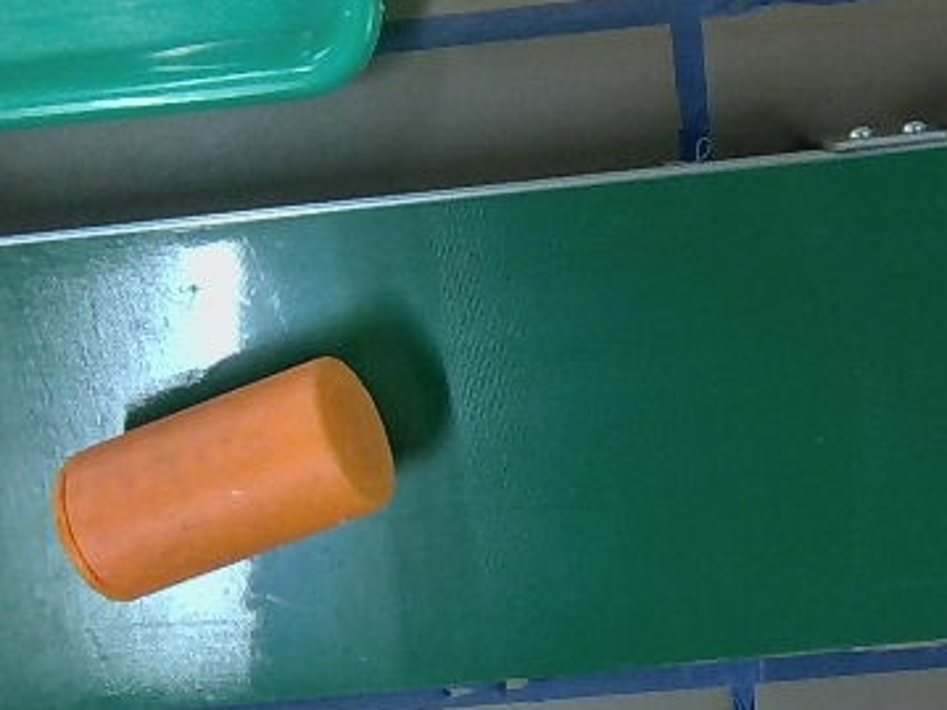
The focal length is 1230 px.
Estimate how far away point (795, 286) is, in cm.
34.8
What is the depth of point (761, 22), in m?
0.396
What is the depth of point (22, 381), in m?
0.361
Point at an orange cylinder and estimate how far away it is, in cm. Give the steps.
Location: (222, 481)
Edge pixels: (61, 540), (380, 422)
Apparent size = √((380 - 61)² + (540 - 422)²) = 340 px
True size ≈ 9.6 cm
Depth = focal length × true size / apparent size = 1230 × 9.6 / 340 = 34.7 cm
